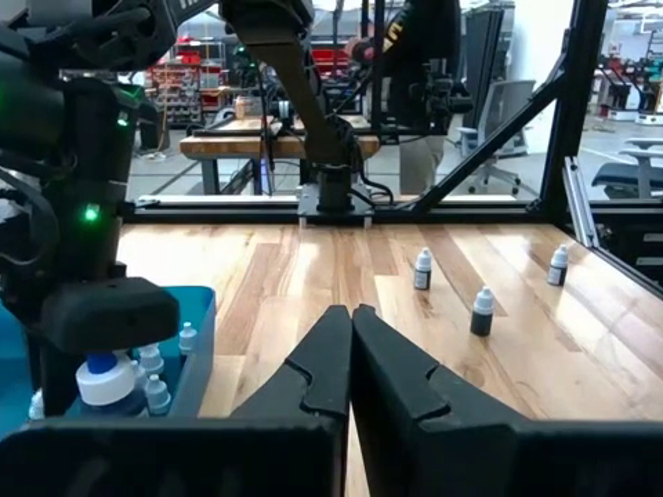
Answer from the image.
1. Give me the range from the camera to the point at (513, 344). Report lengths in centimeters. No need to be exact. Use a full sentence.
The distance from the camera to the point at (513, 344) is 43 cm.
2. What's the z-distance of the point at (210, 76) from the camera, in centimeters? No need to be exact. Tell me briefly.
The point at (210, 76) is at a depth of 432 cm.
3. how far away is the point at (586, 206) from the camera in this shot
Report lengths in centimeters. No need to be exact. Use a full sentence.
The point at (586, 206) appears at a camera distance of 77 cm.
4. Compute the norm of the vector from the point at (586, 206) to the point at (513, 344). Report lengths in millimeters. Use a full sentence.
In the real scene, the point at (586, 206) and the point at (513, 344) are separated by 449 mm, point to point.
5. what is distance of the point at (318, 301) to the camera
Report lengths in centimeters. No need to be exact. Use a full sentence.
The z-distance from the camera to the point at (318, 301) is 53 cm.
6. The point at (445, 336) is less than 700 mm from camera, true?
Yes
